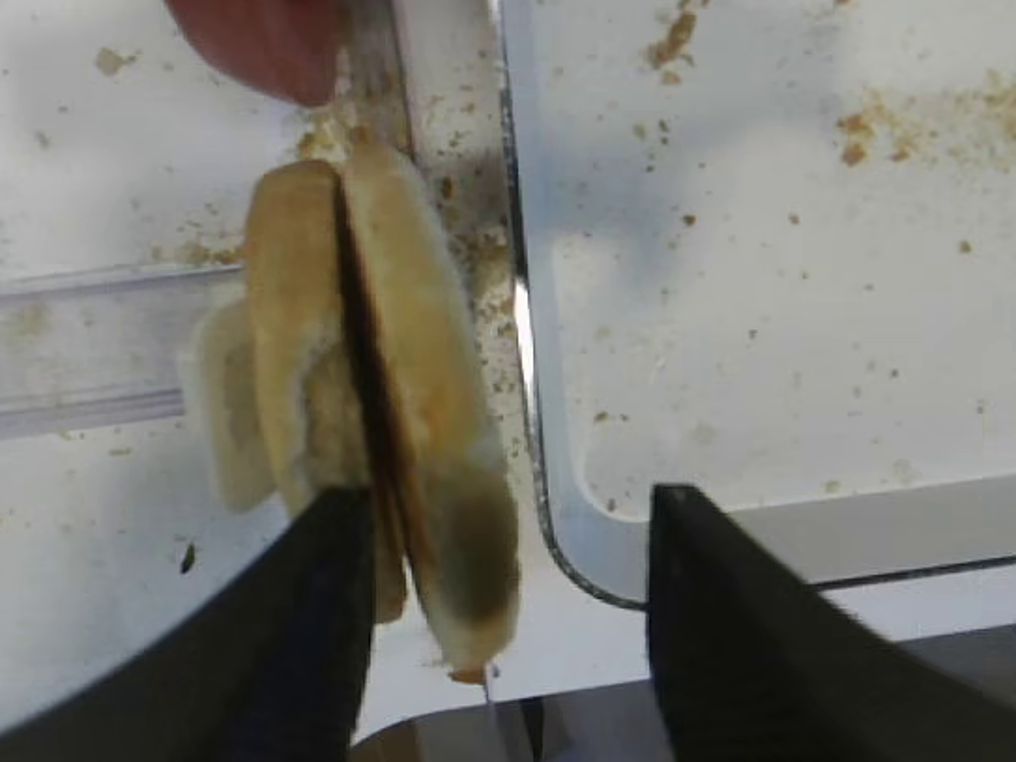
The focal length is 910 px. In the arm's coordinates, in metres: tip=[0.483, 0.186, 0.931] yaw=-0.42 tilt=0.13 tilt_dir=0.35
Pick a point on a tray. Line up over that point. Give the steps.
Tray: pixel (532, 422)
Going straight down, the gripper lands at: (508, 530)
Gap right in the picture ≈ 0.014 m
Gap up in the picture ≈ -0.017 m (as if seen from straight overhead; perspective puts the point's pixel above the landing spot)
Picture right, in the arm's axes = (cos(yaw), sin(yaw)) = (cos(-0.42), sin(-0.42)) = (0.913, -0.408)
Picture up, in the arm's axes = (-sin(yaw), cos(yaw)) = (0.408, 0.913)
Move = gap right * picture right + gap up * picture up = 0.014 * (0.913, -0.408) + (-0.017) * (0.408, 0.913) = (0.006, -0.021) m
Goal = tip + move = (0.483, 0.186) + (0.006, -0.021) = (0.489, 0.165) m
Length of the move = sqrt(0.006^2 + (-0.021)^2) = 0.022 m
Already lined up (within 0.02 m)? 0.022 >= 0.02, so no
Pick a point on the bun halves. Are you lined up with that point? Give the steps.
Bun halves: pixel (427, 375)
Going straight down, the gripper lands at: (508, 530)
Gap right in the picture ≈ -0.010 m
Gap up in the picture ≈ 0.022 m
Picture right, in the arm's axes = (cos(yaw), sin(yaw)) = (cos(-0.42), sin(-0.42)) = (0.913, -0.408)
Picture up, in the arm's axes = (-sin(yaw), cos(yaw)) = (0.408, 0.913)
Move = gap right * picture right + gap up * picture up = -0.010 * (0.913, -0.408) + 0.022 * (0.408, 0.913) = (0.000, 0.024) m
Goal = tip + move = (0.483, 0.186) + (0.000, 0.024) = (0.483, 0.210) m
Length of the move = sqrt(0.000^2 + 0.024^2) = 0.024 m
Lined up (within 0.02 m)? 0.024 >= 0.02, so no
